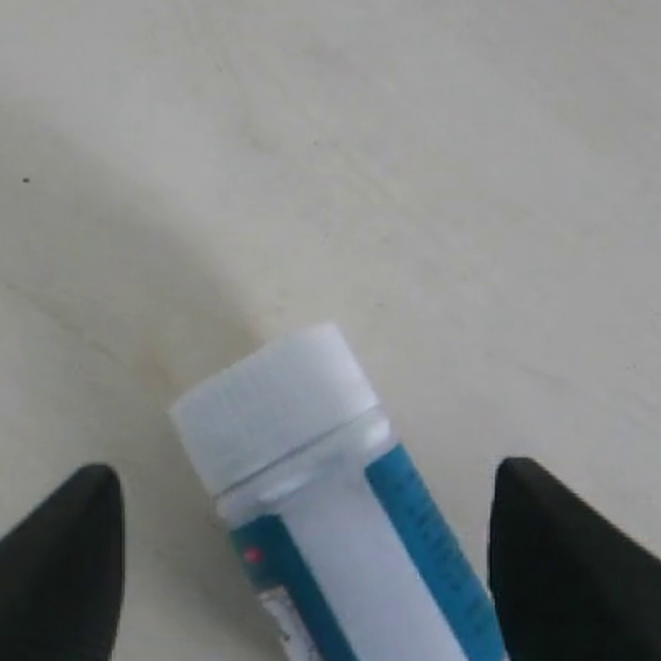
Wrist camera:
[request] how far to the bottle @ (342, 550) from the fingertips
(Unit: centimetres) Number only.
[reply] 1.0
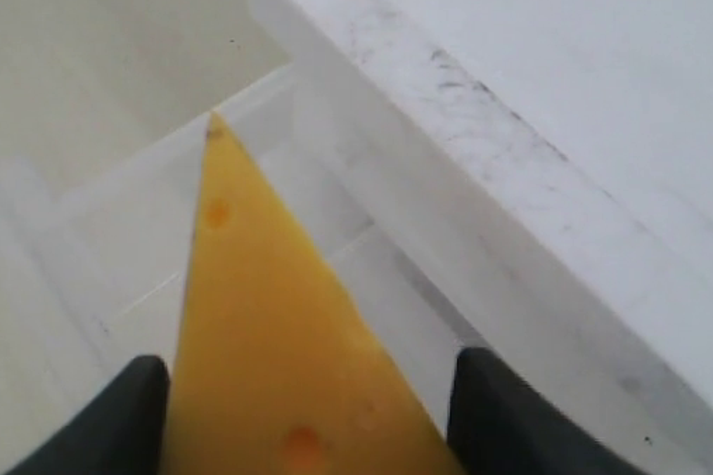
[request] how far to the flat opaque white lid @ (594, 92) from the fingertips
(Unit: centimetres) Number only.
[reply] 9.5
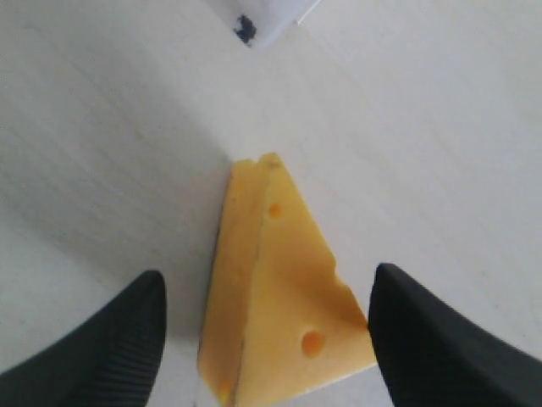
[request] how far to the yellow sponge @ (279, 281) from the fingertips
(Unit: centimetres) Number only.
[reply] 1.3
